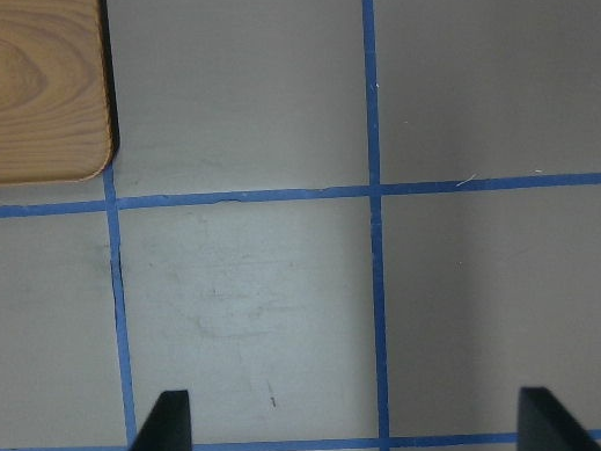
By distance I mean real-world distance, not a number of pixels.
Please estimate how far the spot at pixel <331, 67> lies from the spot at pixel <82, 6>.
Somewhere around 0.224 meters.

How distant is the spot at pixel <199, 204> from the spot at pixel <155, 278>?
~0.081 meters

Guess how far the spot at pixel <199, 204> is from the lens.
Somewhere near 0.488 meters.

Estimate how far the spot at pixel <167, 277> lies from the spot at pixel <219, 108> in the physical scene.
About 0.162 meters apart.

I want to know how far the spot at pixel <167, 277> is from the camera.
0.499 meters from the camera.

